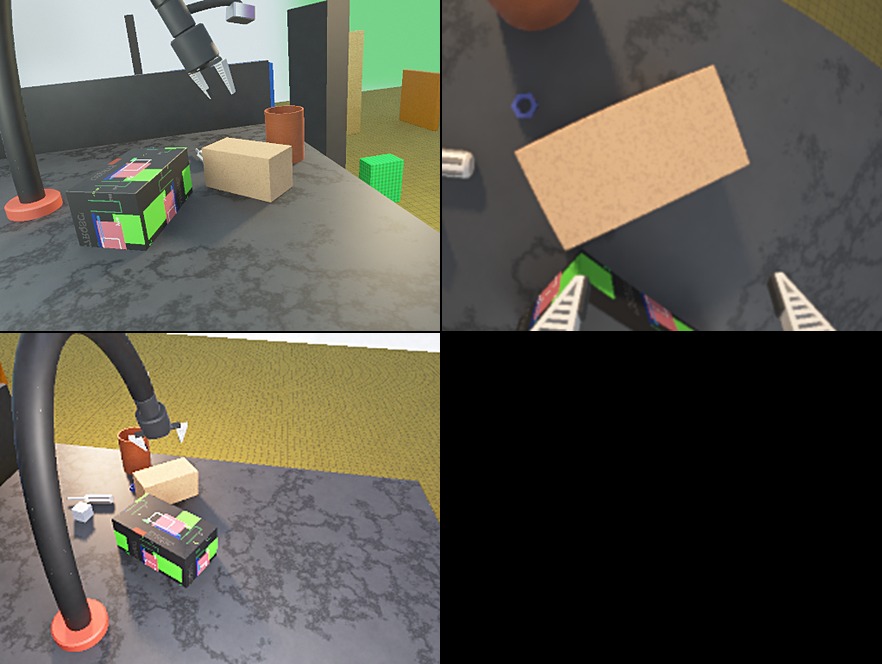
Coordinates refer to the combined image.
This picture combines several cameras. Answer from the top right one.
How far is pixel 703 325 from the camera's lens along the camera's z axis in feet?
1.05

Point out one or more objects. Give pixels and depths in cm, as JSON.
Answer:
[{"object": "box", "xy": [633, 156], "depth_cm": 20.1}, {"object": "nut", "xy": [517, 104], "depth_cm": 24.1}]

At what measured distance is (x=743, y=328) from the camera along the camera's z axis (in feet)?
1.10

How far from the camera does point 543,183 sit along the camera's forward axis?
19.1 centimetres

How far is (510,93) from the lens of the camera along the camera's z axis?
0.25 meters

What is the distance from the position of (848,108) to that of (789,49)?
10.1 centimetres

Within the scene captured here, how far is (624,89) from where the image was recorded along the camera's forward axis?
0.875 ft

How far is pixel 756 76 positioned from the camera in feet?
0.95

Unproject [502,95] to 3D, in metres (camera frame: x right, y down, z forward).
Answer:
(-0.133, -0.061, 0.244)

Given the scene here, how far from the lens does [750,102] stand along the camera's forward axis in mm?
293

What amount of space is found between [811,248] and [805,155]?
0.11m

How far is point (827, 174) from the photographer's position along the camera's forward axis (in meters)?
0.33

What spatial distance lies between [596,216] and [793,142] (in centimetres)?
21.4

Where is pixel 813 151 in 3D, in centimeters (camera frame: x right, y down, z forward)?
(16.0, -1.6, 31.7)
